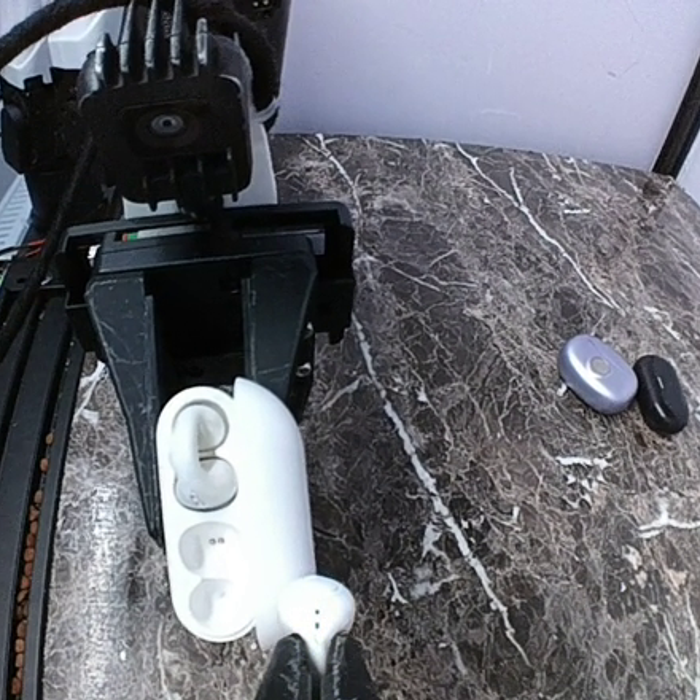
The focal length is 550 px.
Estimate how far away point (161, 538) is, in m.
0.137
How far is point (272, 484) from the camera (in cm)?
12.1
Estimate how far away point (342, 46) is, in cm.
52.8
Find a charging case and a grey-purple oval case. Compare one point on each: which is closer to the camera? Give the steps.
Charging case: pixel (229, 449), depth ~ 13.2 cm
Grey-purple oval case: pixel (594, 369), depth ~ 33.5 cm
Compare the depths: 13.2 < 33.5
Closer: charging case
